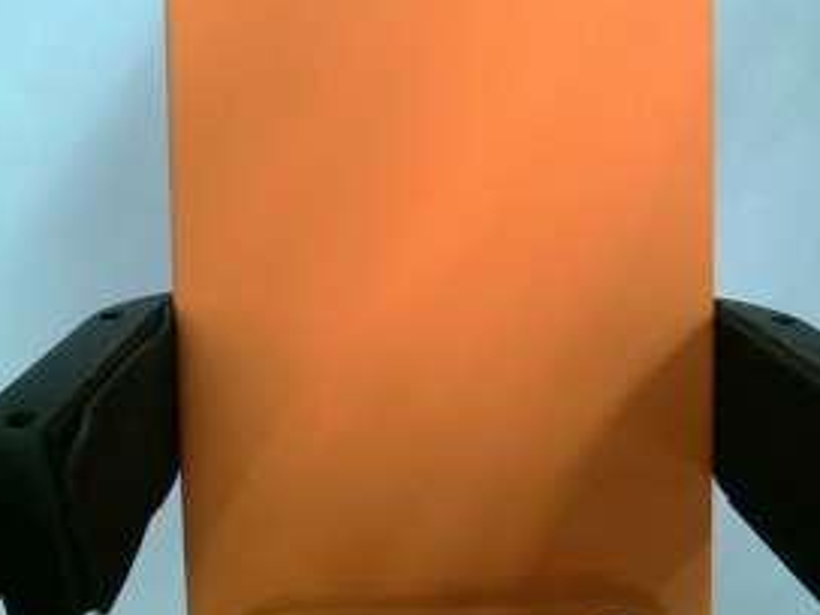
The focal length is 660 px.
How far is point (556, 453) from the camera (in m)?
0.085
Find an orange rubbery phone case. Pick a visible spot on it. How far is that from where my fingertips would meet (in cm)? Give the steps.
Where the fingertips would meet: at (456, 346), depth ≈ 11.2 cm
Orange rubbery phone case: at (444, 125), depth ≈ 8.3 cm
Forward = object depth − fingertip depth = 8.3 − 11.2 = -2.9 cm
Right of the fingertips ≈ -0.4 cm
Down from the fingertips ≈ -2.9 cm
Distance = √(forward² + right² + down²) = √((-2.9)² + (-0.4)² + (-2.9)²) = 4.1 cm
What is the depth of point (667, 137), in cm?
8.4
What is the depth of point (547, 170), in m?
0.083
